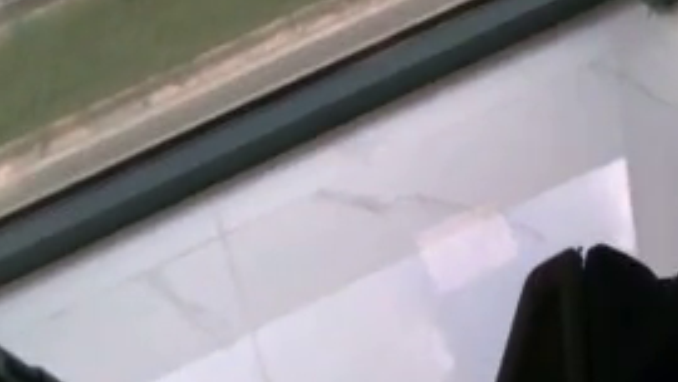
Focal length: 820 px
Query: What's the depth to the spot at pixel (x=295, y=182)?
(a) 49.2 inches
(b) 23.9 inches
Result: (a)
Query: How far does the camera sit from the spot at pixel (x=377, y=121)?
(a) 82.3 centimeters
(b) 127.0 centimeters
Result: (b)
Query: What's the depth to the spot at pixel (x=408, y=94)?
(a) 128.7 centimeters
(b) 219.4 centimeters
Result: (a)
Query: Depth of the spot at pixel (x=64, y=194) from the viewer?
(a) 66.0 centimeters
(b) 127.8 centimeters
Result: (b)
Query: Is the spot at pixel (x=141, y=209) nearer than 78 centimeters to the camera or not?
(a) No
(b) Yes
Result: (a)
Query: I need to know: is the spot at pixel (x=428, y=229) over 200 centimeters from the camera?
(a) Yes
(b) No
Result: (b)
